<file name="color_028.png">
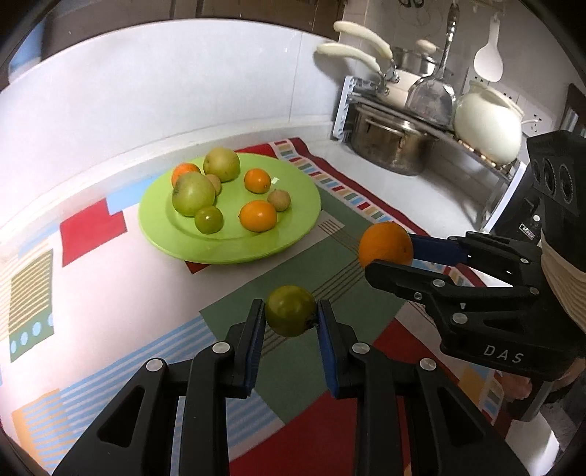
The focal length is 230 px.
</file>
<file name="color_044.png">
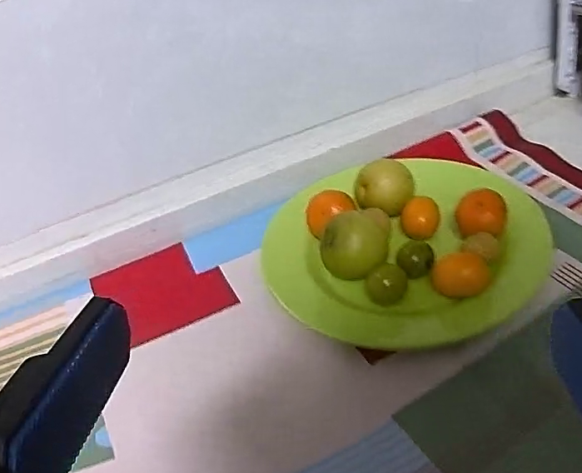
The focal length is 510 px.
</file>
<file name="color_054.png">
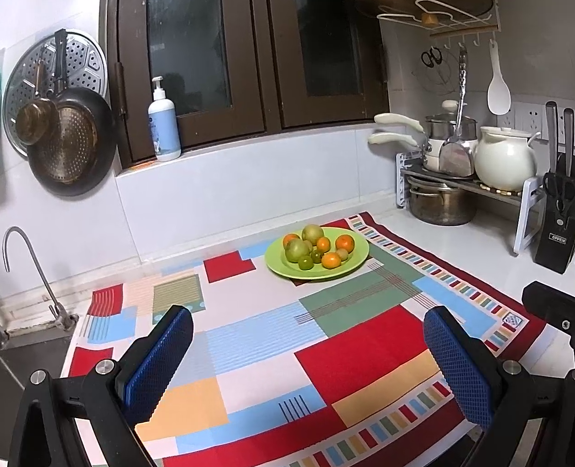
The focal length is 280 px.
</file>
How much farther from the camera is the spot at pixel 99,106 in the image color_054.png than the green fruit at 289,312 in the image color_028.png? 31 centimetres
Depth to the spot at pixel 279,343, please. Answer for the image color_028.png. About 16 centimetres
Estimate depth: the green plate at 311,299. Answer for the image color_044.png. About 36 centimetres
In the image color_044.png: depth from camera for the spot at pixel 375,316 About 34 centimetres
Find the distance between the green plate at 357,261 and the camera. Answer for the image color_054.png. About 53 centimetres
